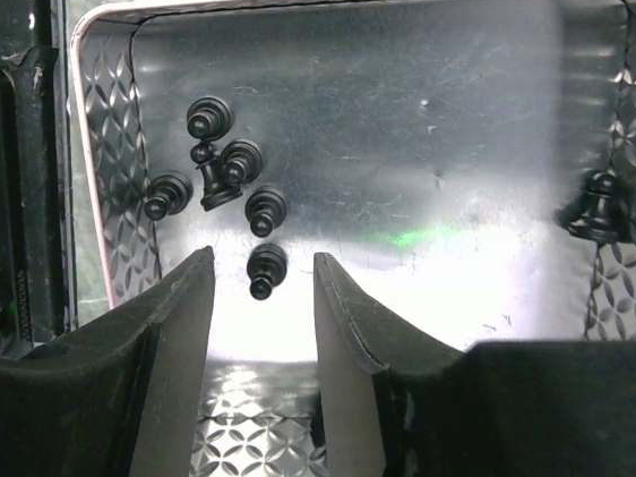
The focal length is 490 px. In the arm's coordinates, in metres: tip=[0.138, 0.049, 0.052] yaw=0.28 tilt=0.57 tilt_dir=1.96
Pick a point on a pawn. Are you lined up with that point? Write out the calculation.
Pawn: pixel (595, 224)
Where the gripper would land: (268, 236)
Gap right in the picture ≈ 0.113 m
Gap up in the picture ≈ 0.004 m
Picture right, in the arm's axes = (cos(yaw), sin(yaw)) = (cos(0.28), sin(0.28)) = (0.961, 0.276)
Picture up, in the arm's axes = (-sin(yaw), cos(yaw)) = (-0.276, 0.961)
Move = gap right × picture right + gap up × picture up = 0.113 × (0.961, 0.276) + 0.004 × (-0.276, 0.961) = (0.107, 0.035) m
Target = tip + move = (0.138, 0.049) + (0.107, 0.035) = (0.245, 0.084) m
Distance to move = √(0.107² + 0.035²) = 0.113 m
Lined up (within 0.02 m)? 0.113 ≥ 0.02, so no
